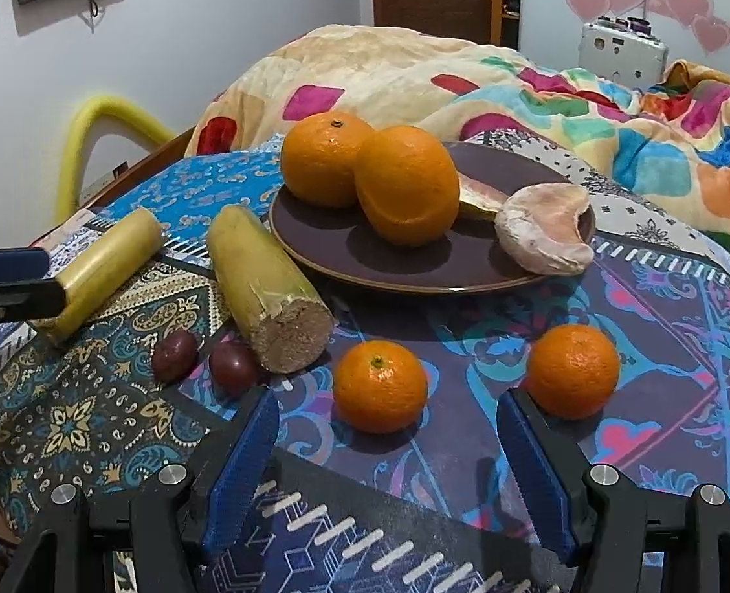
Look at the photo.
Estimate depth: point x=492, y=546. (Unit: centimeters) About 10.5 centimeters.
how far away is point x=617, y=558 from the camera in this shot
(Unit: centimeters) About 4.7 centimeters.
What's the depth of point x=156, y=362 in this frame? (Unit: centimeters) About 16.1 centimeters.
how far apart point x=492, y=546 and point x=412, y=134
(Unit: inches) About 7.0 inches.
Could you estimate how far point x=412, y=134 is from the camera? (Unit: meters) About 0.185 meters.
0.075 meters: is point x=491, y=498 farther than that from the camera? Yes.
